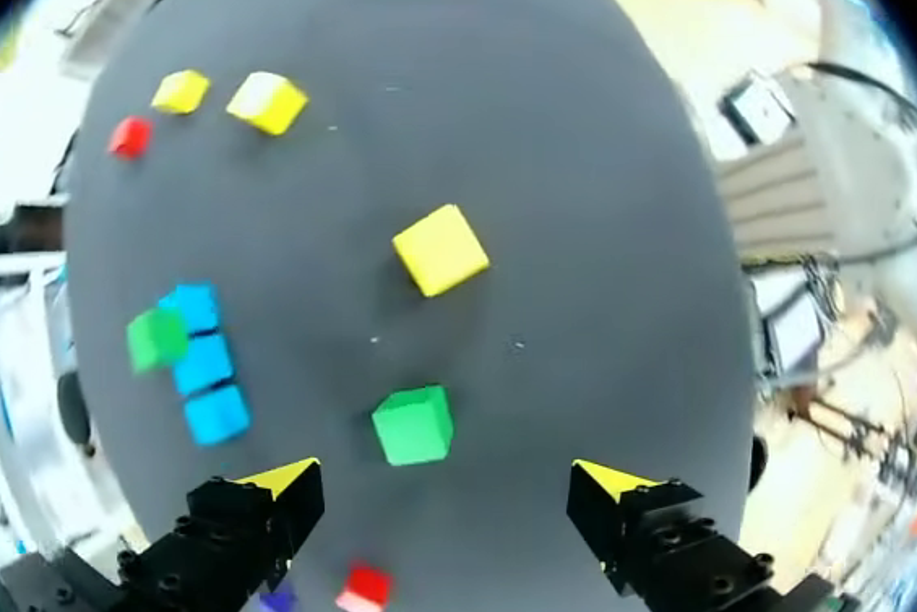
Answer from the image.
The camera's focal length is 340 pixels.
<question>To focus on the purple cube at pixel column 278, row 601 instead of the yellow cube at pixel column 440, row 250, should a photographer set the lens nearer or farther?
[A] farther [B] nearer</question>
<answer>[A]</answer>
<question>Which of the yellow cube at pixel column 440, row 250 or the red cube at pixel column 365, row 594 sits with a smaller gap to the image's upper border?
[A] the yellow cube [B] the red cube</question>
<answer>[A]</answer>
<question>If the image were rotated by four quarter turns, would the purple cube at pixel column 278, row 601 sit on the right or left?
[A] right [B] left</question>
<answer>[B]</answer>
<question>Suppose I rotate this shot 90° counterclockwise to make it portrait. Will the yellow cube at pixel column 440, row 250 sit lower or higher in the frame than the purple cube at pixel column 278, row 601?
[A] lower [B] higher</question>
<answer>[B]</answer>
